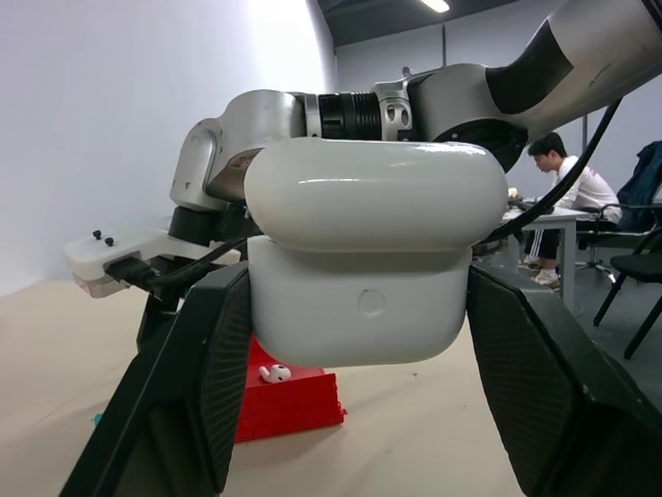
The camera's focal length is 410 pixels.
Q: checking depth order, the surface at (293, 447) or the case seen at (372, 259) nearer the camera? Answer in a sentence.
A: The case seen at (372, 259) sits closer.
Q: the depth at the surface at (328, 207)? Tell me briefly.
A: About 0.076 m from the camera.
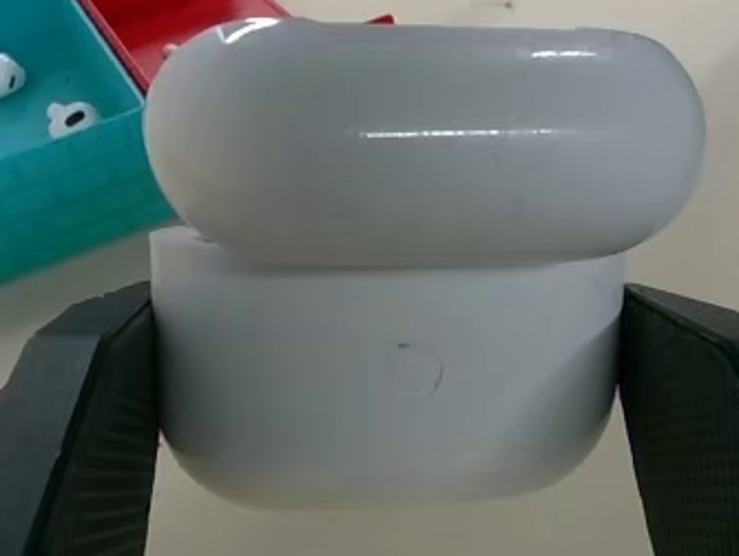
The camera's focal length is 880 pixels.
Q: checking depth order, the surface at (237, 441) or the surface at (16, 464) nearer the camera? Answer in a sentence.
A: The surface at (16, 464) sits closer.
Q: the depth at the case seen at (394, 280)? Tell me briefly.
A: About 0.087 m from the camera.
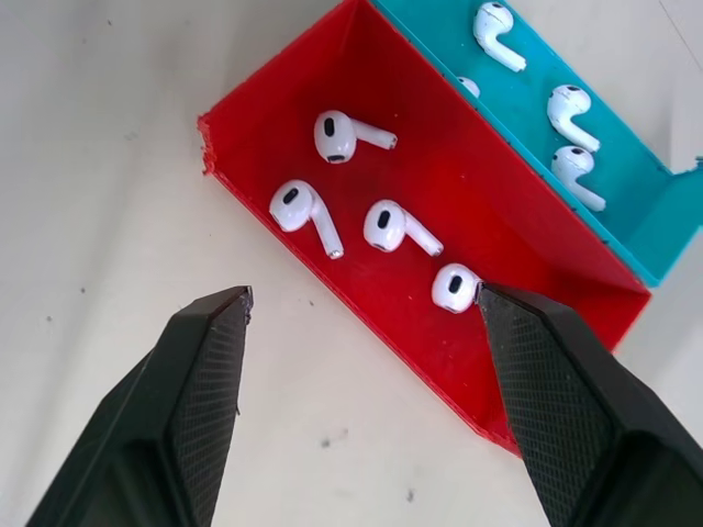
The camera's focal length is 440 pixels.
Q: checking depth order, the surface at (279, 63) or the teal tray seen at (614, 210) nearer the camera? Answer in a sentence.
A: The surface at (279, 63) sits closer.
Q: the depth at the surface at (501, 335)? Tell me briefly.
A: About 0.092 m from the camera.
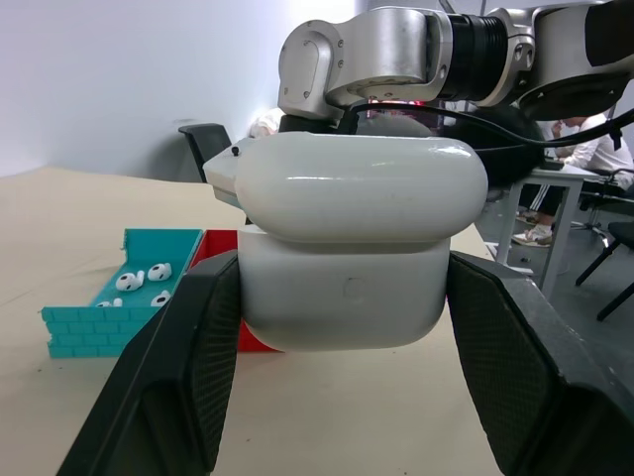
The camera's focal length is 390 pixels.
Q: the depth at the case seen at (346, 249)? Tell me briefly.
A: About 0.085 m from the camera.
